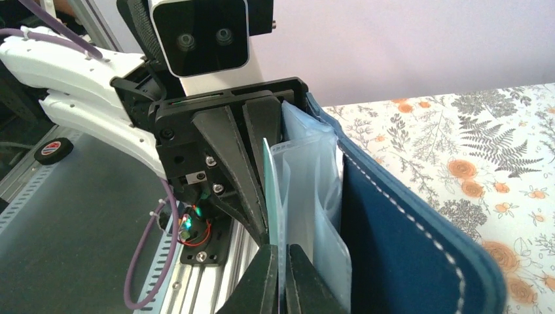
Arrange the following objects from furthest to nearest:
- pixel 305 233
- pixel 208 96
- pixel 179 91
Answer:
pixel 179 91, pixel 208 96, pixel 305 233

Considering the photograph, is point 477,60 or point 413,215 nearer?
point 413,215

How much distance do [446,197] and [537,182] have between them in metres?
0.132

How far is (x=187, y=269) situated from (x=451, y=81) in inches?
25.08

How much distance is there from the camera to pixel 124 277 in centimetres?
41.6

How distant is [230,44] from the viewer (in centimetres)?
14.2

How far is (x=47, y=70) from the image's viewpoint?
1.032 ft

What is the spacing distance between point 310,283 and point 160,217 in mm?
470

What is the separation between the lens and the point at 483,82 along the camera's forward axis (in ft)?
1.970

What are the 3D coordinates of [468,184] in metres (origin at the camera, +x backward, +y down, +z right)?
(-0.429, 0.038, 0.293)

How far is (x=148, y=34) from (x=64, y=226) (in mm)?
462

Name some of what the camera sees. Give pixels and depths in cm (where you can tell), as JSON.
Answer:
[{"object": "teal card", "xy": [271, 184]}, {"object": "navy cover", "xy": [406, 243], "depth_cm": 6.6}]

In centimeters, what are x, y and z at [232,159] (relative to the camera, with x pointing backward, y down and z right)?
(-13.8, 0.0, -2.3)

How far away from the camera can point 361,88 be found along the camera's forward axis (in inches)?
25.03

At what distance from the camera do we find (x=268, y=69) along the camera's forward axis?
62.1 centimetres

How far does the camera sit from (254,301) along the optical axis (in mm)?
59

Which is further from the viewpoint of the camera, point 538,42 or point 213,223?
point 538,42

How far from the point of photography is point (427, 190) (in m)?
0.433
